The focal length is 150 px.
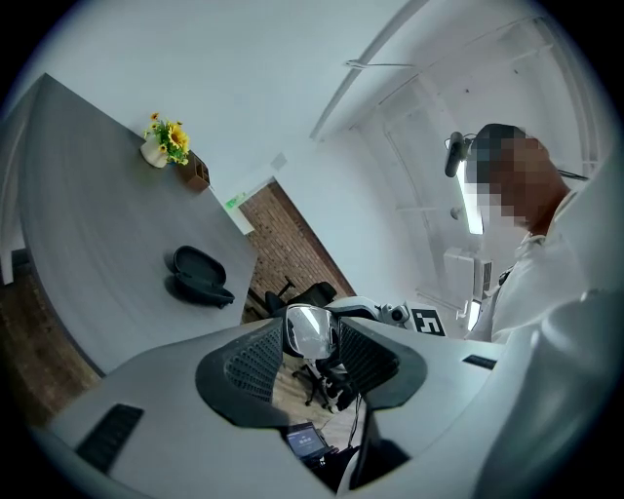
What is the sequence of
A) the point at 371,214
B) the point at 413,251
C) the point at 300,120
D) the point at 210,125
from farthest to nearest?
1. the point at 413,251
2. the point at 371,214
3. the point at 300,120
4. the point at 210,125

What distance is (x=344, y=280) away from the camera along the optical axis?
8.595 feet

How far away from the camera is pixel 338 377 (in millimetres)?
1299

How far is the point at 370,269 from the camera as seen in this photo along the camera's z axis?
2562 millimetres

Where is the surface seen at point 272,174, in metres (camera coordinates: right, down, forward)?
(-0.493, -0.987, 1.812)

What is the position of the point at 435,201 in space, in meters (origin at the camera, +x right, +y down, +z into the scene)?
(1.955, -0.744, 1.827)

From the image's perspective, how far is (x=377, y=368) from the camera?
54 mm

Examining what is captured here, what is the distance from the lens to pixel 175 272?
24.6 cm

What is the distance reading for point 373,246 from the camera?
2485 mm

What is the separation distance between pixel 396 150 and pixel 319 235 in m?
1.763

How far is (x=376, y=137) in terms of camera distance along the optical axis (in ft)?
6.106

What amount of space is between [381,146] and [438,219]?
150.8cm

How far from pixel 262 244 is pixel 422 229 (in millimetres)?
2810

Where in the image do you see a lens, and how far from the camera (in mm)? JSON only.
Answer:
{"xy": [310, 330], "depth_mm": 131}

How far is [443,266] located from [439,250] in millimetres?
403

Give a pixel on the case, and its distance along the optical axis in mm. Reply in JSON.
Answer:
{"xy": [200, 276], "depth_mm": 304}

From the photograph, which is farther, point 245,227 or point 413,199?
point 413,199

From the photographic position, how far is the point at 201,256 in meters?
0.322

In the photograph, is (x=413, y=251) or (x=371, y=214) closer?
(x=371, y=214)
